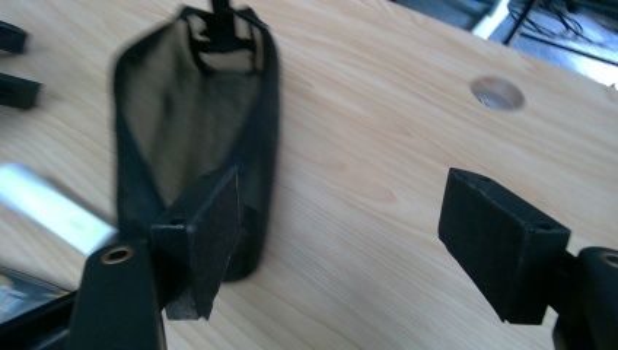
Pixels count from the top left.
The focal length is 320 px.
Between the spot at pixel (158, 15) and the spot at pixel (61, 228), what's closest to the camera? the spot at pixel (61, 228)
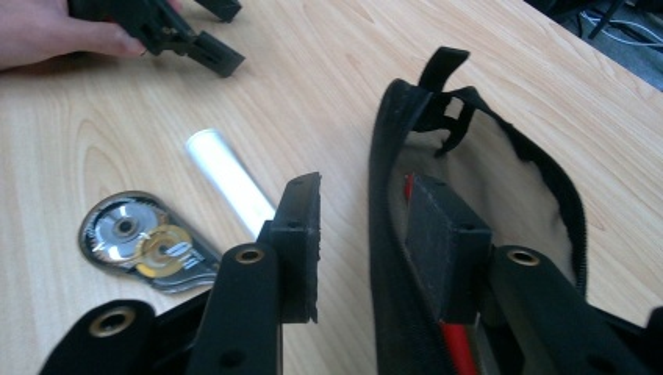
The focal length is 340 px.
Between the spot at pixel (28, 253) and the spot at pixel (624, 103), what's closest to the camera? the spot at pixel (28, 253)
